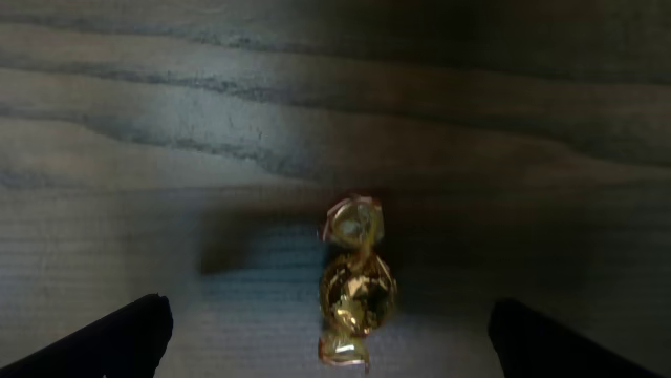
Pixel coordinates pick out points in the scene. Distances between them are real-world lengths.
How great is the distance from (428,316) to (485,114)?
6.4 centimetres

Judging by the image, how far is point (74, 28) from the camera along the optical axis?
89 mm

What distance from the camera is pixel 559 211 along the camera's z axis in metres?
0.10

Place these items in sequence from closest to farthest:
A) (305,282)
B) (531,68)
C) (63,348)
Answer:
(63,348) < (531,68) < (305,282)

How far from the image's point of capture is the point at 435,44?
87 mm

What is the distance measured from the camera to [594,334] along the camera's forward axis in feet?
0.36

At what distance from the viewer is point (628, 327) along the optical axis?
0.11 metres

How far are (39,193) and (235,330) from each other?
0.240ft

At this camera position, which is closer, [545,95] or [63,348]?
[63,348]

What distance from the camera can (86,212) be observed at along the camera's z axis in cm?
10.4

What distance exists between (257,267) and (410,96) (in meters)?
0.07

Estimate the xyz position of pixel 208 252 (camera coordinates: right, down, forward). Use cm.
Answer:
(-3.9, 1.9, 10.6)

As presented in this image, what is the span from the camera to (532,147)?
3.68 inches

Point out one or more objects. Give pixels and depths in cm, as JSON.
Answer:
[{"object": "gold-wrapped candy", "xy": [356, 284], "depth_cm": 9.6}]

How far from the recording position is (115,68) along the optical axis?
3.59 inches

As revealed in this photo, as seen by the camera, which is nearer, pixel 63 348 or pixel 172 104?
pixel 63 348

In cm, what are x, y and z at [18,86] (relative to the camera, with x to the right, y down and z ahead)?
(-8.7, -2.9, 9.4)

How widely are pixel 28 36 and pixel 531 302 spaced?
162mm
